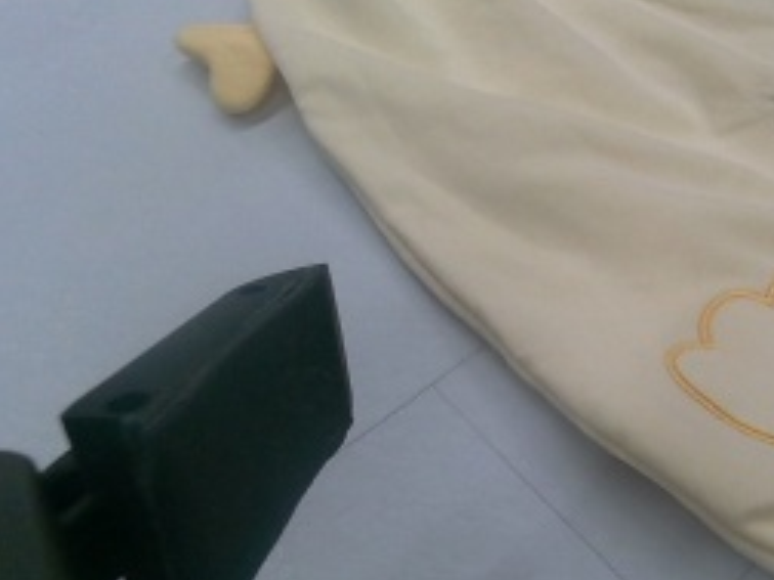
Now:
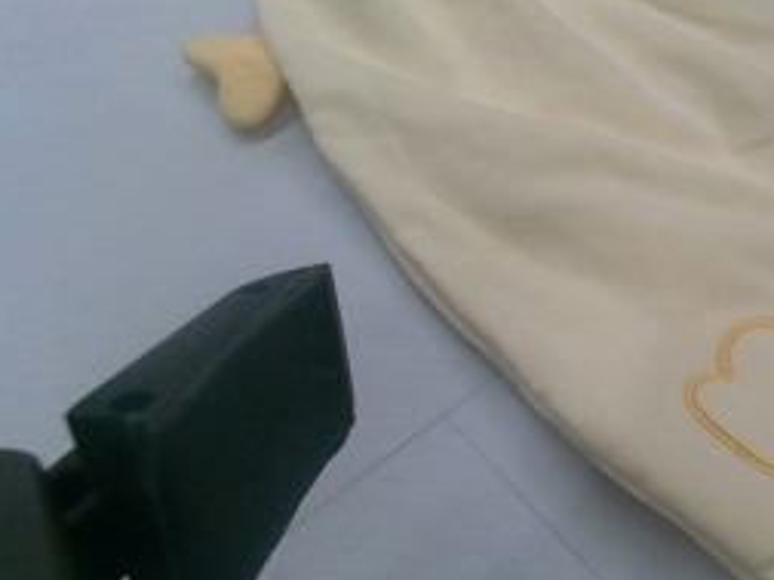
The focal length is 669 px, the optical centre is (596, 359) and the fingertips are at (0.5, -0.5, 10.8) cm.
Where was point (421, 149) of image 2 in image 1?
[410, 130]
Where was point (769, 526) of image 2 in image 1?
[746, 482]
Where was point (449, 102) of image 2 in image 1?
[438, 86]
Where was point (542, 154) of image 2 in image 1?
[527, 135]
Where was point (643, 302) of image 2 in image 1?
[626, 275]
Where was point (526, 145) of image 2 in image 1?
[512, 126]
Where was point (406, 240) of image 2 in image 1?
[395, 219]
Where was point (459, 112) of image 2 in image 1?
[447, 94]
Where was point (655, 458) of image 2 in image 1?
[636, 420]
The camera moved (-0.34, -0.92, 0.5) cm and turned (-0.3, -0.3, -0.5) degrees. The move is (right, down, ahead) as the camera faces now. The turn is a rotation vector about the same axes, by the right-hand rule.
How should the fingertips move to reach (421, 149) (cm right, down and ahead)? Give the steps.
In image 1: (410, 130)
Lens distortion: small
Without the rotation = (410, 130) rotated by (0.3, 0.3, 0.5) degrees = (415, 125)
Disparity in y = 125 - 149 = -24 px
Pixels from centre = 125 - 359 = -234 px
Depth = (focal length × move down - pixels from centre × move ahead) / disparity = (669 × (-0.92) - (-234) × 0.5) / (-24) = (-615.48 - (-117)) / (-24) = -498.48 / (-24) = 20.8 cm
Right of the camera = (x - centre x) × depth / focal length = (421 - 596) × 20.8 / 669 = -5.4 cm
Down from the camera = (y - centre y) × depth / focal length = (149 - 359) × 20.8 / 669 = -6.5 cm
Offset = (right, down, depth) - fingertips = (-5.4, -6.5, 20.8) - (0.5, -0.5, 10.8) = (-5.9, -6.0, 10.0) cm
Would closing now pinch that exact spot? no
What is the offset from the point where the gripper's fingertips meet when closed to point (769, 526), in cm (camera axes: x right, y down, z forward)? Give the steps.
In image 1: (746, 482)
Lens distortion: small
Without the rotation = (746, 482) rotated by (0.3, 0.3, 0.5) degrees = (748, 480)
Disparity in y = 480 - 526 = -46 px
Pixels from centre = 480 - 359 = 121 px
Depth = (focal length × move down - pixels from centre × move ahead) / disparity = (669 × (-0.92) - 121 × 0.5) / (-46) = (-615.48 - 60.5) / (-46) = -675.98 / (-46) = 14.7 cm
Right of the camera = (x - centre x) × depth / focal length = (769 - 596) × 14.7 / 669 = 3.8 cm
Down from the camera = (y - centre y) × depth / focal length = (526 - 359) × 14.7 / 669 = 3.7 cm
Offset = (right, down, depth) - fingertips = (3.8, 3.7, 14.7) - (0.5, -0.5, 10.8) = (3.3, 4.2, 3.9) cm
Would closing now pinch that exact spot? no
